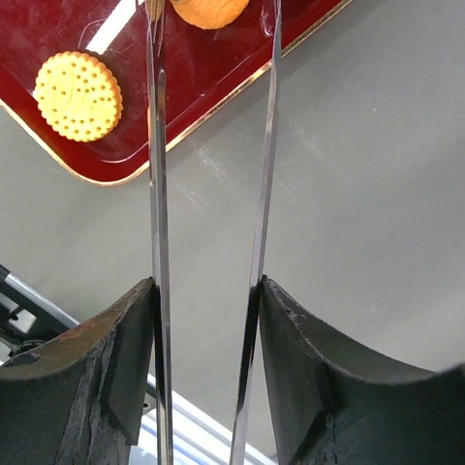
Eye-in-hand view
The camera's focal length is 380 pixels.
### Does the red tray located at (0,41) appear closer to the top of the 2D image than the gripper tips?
yes

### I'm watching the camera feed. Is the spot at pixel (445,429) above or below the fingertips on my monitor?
below

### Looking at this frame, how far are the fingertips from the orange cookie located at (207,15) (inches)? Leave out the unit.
5.1

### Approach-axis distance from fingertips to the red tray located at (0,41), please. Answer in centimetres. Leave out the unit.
13.5

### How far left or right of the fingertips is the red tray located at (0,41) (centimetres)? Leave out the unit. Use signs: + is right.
-11.5

